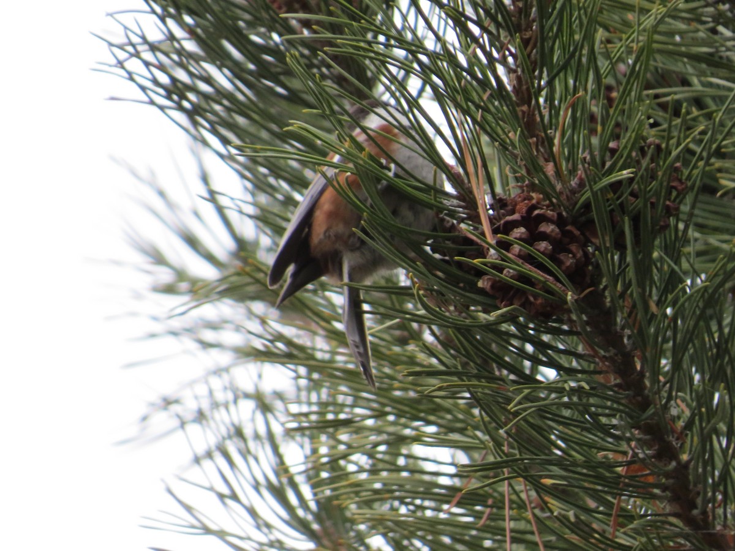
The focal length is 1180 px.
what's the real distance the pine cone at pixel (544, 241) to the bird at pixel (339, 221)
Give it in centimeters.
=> 15.8 centimeters
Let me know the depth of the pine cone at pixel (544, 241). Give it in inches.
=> 14.8 inches
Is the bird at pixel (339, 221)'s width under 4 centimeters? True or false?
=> false
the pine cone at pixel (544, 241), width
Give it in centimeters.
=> 4.0 centimeters
